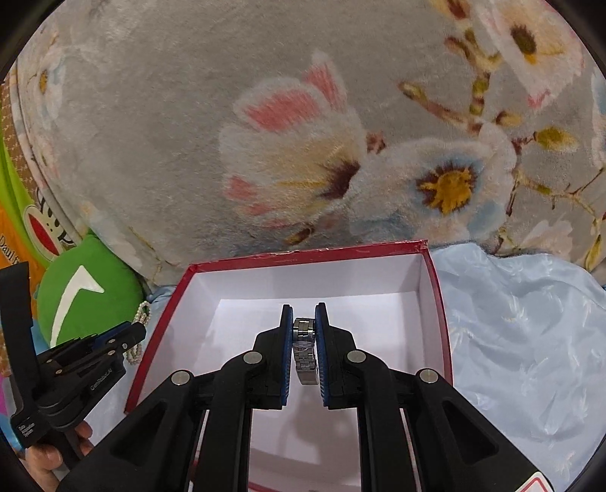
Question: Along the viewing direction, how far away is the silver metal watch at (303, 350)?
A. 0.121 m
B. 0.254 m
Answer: A

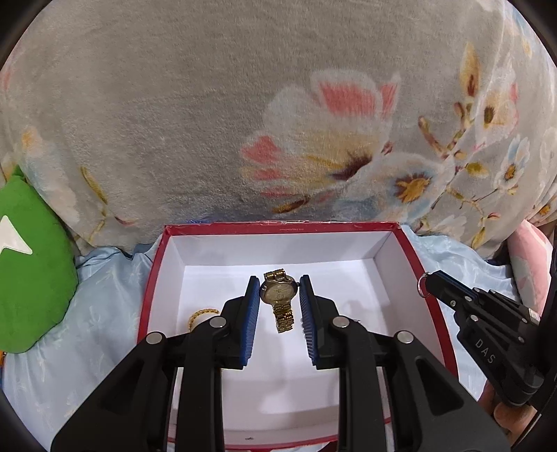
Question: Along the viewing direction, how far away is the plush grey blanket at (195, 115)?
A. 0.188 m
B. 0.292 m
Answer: A

